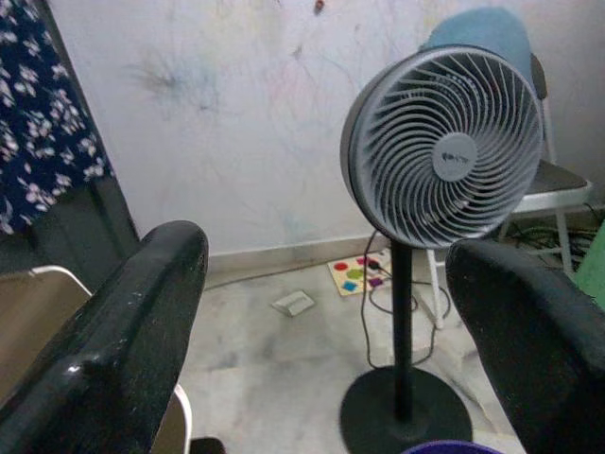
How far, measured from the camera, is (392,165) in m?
0.50

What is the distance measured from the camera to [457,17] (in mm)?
1102

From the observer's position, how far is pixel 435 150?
0.49m

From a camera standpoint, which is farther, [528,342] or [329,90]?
[329,90]

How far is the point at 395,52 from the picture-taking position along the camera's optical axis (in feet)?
3.84

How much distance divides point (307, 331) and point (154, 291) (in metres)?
1.12

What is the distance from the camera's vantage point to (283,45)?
114.6 centimetres

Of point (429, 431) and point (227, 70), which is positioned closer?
point (429, 431)

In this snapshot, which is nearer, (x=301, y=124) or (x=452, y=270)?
(x=452, y=270)

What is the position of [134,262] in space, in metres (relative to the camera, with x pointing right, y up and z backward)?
(-0.032, -0.007, -0.073)

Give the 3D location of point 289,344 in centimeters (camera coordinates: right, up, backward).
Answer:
(-4.1, -34.2, -111.2)

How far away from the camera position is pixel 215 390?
1.00 metres

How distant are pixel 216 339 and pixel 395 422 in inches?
22.10

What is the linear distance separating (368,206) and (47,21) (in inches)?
42.54

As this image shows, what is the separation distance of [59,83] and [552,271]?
1118mm

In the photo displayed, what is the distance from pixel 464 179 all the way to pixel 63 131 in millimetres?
927

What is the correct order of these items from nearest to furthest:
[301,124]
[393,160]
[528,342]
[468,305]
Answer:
[528,342] → [468,305] → [393,160] → [301,124]

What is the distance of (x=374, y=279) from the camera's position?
4.331 feet

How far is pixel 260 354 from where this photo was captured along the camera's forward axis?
1095 mm

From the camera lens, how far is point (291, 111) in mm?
1228

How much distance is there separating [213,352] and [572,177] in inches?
43.09

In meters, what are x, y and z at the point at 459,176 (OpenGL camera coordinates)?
(0.203, 0.064, -0.501)

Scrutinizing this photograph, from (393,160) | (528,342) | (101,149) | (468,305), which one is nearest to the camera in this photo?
(528,342)
